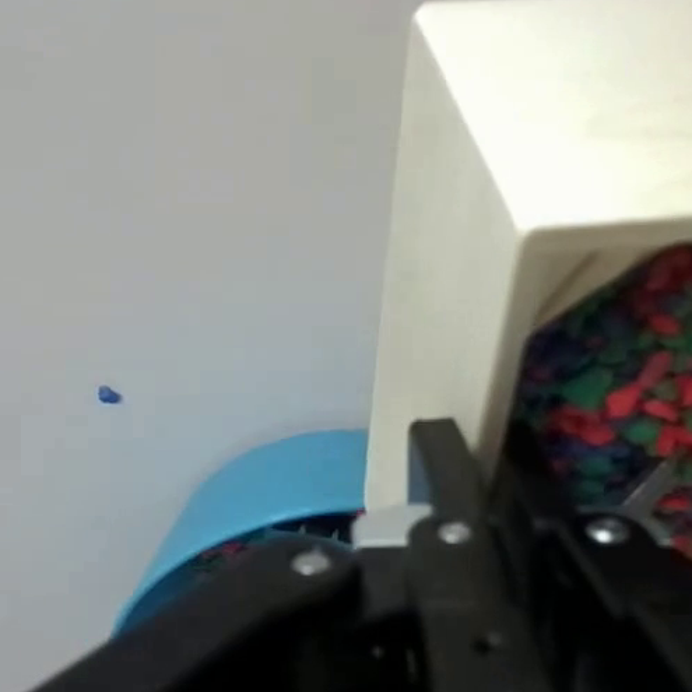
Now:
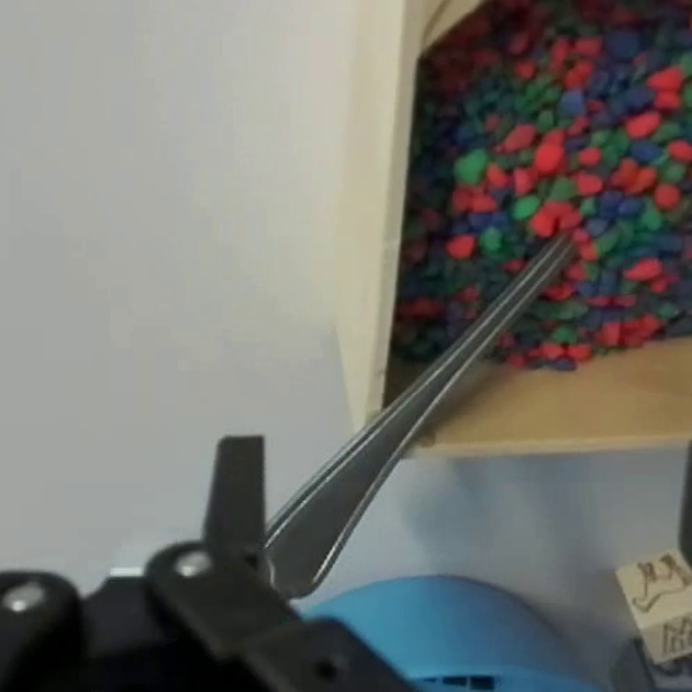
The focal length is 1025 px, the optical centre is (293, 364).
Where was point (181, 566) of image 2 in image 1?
on the gripper
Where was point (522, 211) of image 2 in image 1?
moved
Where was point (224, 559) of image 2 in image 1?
on the gripper
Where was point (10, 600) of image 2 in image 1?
on the gripper
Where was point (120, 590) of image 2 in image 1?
on the gripper
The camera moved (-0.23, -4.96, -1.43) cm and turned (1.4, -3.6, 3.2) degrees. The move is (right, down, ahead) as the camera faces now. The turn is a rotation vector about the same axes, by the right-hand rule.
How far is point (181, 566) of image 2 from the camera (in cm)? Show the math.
Same point in image 1: it moves with the camera, so can't triangulate
Depth by eye ≈ 11.9 cm
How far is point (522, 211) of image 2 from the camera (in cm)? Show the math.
Same point in image 1: it moved, so can't triangulate
Depth by eye ≈ 26.3 cm
